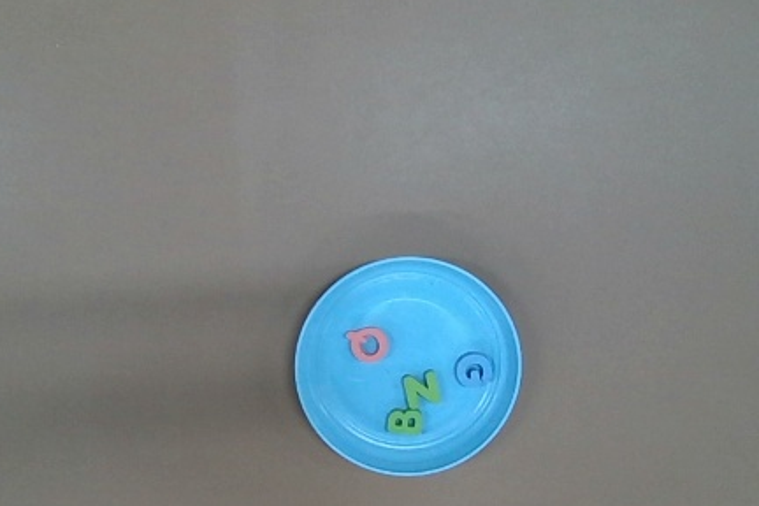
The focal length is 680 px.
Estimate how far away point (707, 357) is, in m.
0.614
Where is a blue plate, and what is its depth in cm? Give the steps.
Position in the image: (410, 361)
Edges: (309, 316), (509, 416)
Span in pixels = √((509 - 309)² + (416 - 316)²) = 224 px
True span ≈ 19.8 cm
Depth = focal length · true span / span in pixels = 680 · 19.8 / 224 = 60.1 cm
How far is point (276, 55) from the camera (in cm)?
57.8
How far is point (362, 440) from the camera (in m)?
0.623
